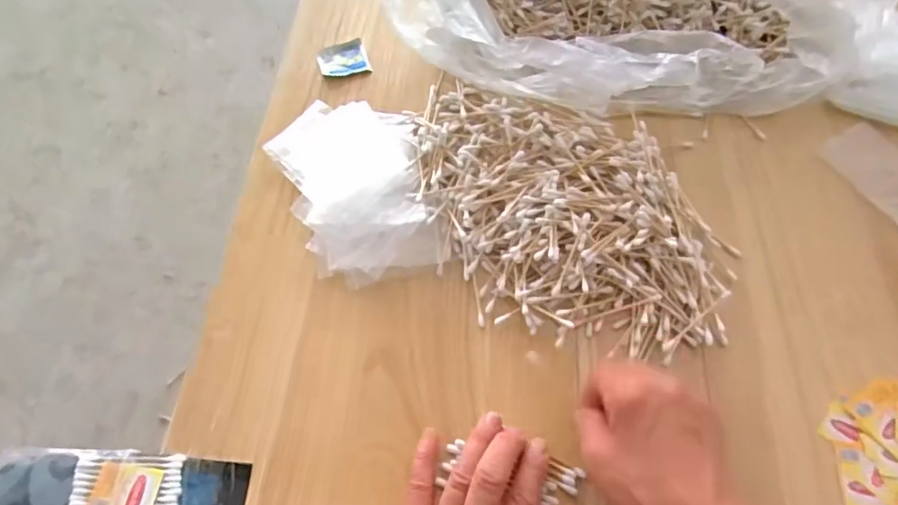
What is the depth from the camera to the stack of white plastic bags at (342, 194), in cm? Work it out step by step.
Edge pixels: (317, 100), (369, 284)
Physical span across the line of sight ≈ 17.1 cm
Apparent span = √((369 - 317)² + (284 - 100)²) = 191 px
Focal length ≈ 560 px
Distance from the camera = focal length · physical span / apparent span = 560 · 17.1 / 191 = 50.1 cm
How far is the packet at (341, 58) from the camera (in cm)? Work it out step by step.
Edge pixels: (318, 68), (366, 53)
Physical span across the line of sight ≈ 5.2 cm
Apparent span = √((366 - 318)² + (68 - 53)²) = 50 px
Distance from the camera = focal length · physical span / apparent span = 560 · 5.2 / 50 = 58.2 cm
